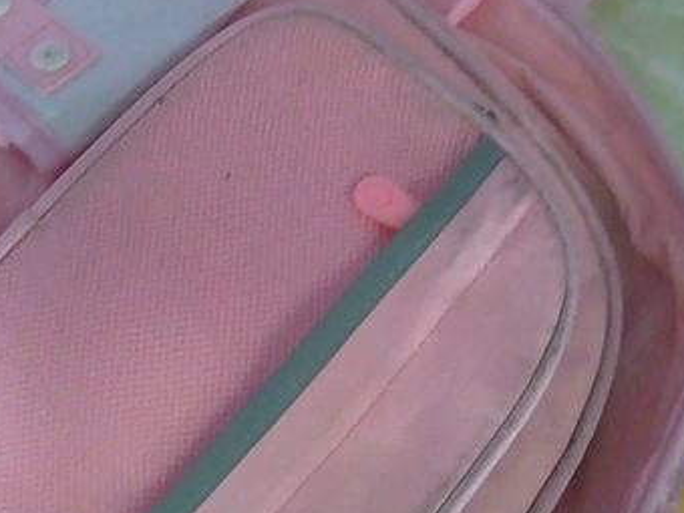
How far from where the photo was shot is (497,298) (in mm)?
245

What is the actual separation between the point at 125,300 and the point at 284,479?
0.072 meters

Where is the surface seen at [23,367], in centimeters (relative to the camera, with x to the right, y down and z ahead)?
(-9.8, 3.4, 23.8)

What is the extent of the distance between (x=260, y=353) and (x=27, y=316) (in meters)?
0.074

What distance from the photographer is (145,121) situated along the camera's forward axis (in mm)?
258

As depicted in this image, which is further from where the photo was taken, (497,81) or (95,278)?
(497,81)

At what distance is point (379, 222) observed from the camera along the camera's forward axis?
0.831 ft

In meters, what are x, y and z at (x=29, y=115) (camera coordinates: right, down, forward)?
(-0.106, -0.048, 0.257)

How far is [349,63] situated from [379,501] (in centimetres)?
13.9

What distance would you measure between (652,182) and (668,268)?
34 millimetres

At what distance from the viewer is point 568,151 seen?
287 mm

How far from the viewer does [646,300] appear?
265 millimetres

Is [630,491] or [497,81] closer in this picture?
[630,491]

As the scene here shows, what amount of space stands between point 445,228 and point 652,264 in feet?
0.238

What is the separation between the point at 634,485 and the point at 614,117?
126mm

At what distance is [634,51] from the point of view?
0.361 meters

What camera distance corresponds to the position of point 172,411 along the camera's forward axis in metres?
0.237

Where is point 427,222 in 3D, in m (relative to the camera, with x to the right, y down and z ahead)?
(0.026, -0.011, 0.250)

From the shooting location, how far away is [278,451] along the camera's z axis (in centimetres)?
23.4

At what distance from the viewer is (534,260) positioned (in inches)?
9.89

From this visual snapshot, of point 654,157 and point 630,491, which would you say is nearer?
point 630,491
